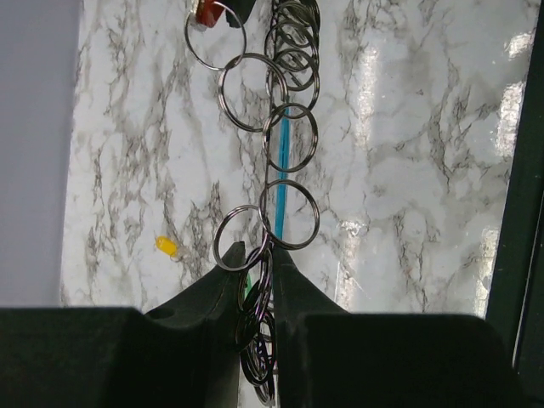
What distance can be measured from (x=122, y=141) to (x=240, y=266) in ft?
1.786

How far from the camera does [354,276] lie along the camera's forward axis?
1.454 ft

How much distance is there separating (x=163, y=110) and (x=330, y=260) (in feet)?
1.179

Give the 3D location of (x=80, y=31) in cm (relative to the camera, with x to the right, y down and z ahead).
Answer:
(-35.8, -32.5, 60.8)

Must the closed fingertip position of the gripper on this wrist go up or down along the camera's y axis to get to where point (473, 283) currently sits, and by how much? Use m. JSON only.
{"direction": "down", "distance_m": 0.071}

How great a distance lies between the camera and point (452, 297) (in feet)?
1.318

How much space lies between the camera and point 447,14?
393 millimetres

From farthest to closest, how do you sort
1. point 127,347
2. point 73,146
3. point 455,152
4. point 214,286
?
1. point 73,146
2. point 455,152
3. point 214,286
4. point 127,347

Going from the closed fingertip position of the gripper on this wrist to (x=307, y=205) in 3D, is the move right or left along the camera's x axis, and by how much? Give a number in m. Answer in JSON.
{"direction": "right", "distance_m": 0.052}

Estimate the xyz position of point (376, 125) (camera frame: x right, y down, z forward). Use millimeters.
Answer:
(132, -106, 426)

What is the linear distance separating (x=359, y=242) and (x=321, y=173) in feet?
0.346

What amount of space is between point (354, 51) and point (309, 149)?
0.456ft

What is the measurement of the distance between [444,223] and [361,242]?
0.337ft

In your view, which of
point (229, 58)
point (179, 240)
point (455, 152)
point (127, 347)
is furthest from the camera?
point (179, 240)

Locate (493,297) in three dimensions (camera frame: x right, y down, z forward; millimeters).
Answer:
(258, 105, 388)

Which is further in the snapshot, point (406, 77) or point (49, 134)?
point (49, 134)

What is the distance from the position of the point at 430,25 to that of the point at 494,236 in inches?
10.38

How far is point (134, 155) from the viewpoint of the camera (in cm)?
57.0

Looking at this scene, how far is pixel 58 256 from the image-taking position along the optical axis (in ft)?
2.117

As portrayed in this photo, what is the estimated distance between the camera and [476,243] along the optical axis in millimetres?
391

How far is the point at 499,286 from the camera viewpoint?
0.386 metres

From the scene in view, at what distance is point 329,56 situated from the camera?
0.446m

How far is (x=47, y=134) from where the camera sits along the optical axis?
0.593 meters

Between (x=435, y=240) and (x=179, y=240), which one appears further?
(x=179, y=240)

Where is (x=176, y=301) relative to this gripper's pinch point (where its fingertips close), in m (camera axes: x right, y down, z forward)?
(-0.018, 0.005, -0.066)

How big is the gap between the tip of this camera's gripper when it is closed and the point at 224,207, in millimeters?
367
